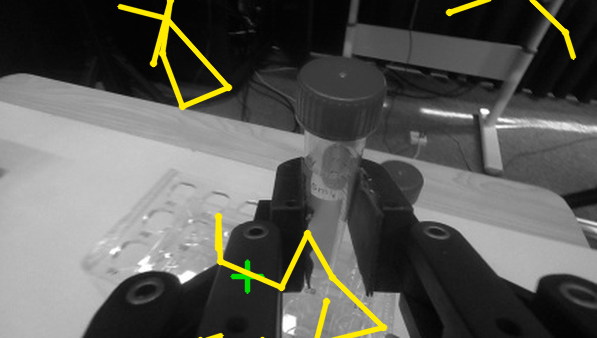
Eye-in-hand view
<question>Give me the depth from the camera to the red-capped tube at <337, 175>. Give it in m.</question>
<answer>0.07 meters.</answer>
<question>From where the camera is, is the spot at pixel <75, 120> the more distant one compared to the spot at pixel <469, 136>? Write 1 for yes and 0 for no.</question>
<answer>0</answer>
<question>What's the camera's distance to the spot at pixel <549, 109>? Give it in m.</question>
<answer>1.66 meters.</answer>
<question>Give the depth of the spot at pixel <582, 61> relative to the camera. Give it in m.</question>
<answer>1.60 meters.</answer>
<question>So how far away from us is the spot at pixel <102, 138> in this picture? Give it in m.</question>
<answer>0.35 meters.</answer>
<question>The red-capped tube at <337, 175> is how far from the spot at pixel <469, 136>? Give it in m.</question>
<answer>1.61 meters.</answer>
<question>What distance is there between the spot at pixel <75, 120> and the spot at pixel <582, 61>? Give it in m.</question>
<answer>2.20 meters.</answer>
